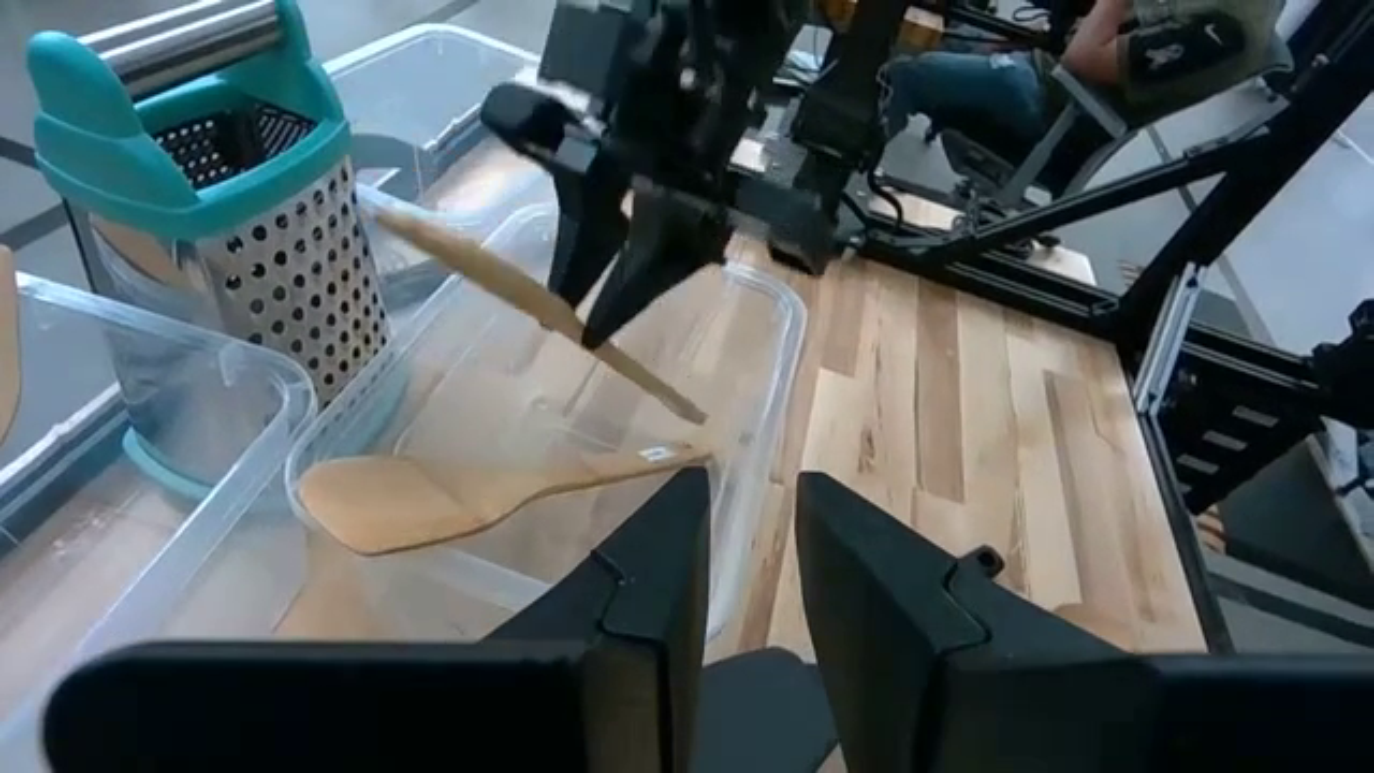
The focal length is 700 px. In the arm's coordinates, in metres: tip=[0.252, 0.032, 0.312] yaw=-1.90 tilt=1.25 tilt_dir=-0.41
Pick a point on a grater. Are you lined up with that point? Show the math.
Grater: pixel (215, 237)
Going straight down, the gripper lands: below the picture
Offset right in the picture ~ -0.199 m
Offset up in the picture ~ 0.202 m
Picture right, in the arm's axes = (cos(yaw), sin(yaw)) = (cos(-1.90), sin(-1.90)) = (-0.323, -0.946)
Picture up, in the arm's axes = (-sin(yaw), cos(yaw)) = (0.946, -0.323)
Move = offset right * picture right + offset up * picture up = -0.199 * (-0.323, -0.946) + 0.202 * (0.946, -0.323) = (0.255, 0.123) m
New position = tip + move = (0.252, 0.032) + (0.255, 0.123) = (0.507, 0.155) m
Length of the move = sqrt(0.255**2 + 0.123**2) = 0.283 m
Lined up (within 0.02 m)? 0.283 >= 0.02, so no
